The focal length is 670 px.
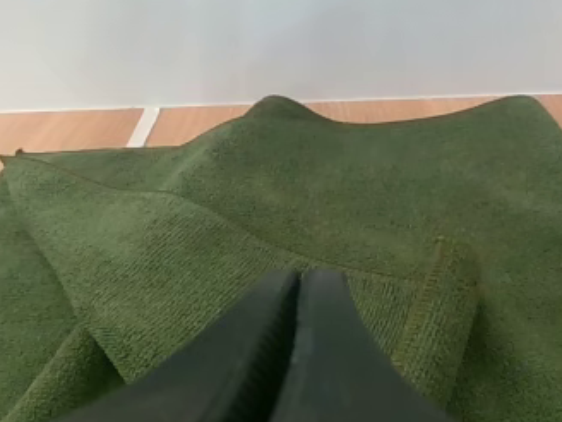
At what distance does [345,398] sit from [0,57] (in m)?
0.482

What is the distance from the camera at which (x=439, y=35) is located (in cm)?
45.0

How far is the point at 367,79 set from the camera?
1.562ft

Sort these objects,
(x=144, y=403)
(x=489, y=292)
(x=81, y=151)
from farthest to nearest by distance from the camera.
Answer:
(x=81, y=151)
(x=489, y=292)
(x=144, y=403)

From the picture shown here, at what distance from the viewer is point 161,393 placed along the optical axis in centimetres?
7.5

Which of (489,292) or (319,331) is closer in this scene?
(319,331)

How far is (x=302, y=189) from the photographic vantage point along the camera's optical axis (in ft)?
1.286

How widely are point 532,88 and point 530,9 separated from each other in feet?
0.208

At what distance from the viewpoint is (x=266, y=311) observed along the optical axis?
9.9 cm

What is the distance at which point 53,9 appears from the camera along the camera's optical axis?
0.465 meters

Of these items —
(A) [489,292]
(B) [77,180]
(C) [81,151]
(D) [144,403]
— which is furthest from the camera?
(C) [81,151]

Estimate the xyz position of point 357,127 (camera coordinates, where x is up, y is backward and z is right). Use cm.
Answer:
(5.6, -44.2, 5.1)

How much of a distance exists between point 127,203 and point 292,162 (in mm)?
104

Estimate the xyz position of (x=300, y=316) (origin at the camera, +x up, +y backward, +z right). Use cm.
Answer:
(-1.5, -10.2, 0.3)

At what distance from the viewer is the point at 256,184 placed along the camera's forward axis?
40.2 cm

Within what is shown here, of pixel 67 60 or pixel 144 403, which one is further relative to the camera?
pixel 67 60

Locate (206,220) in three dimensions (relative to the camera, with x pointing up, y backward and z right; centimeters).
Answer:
(-0.4, -34.0, -3.6)

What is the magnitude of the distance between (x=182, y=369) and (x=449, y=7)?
0.409 meters

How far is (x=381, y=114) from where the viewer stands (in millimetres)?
467

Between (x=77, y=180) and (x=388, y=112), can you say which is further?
(x=388, y=112)

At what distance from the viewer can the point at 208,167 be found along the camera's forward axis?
0.399 metres

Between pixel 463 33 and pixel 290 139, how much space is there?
147mm

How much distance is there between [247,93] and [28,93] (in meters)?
0.159
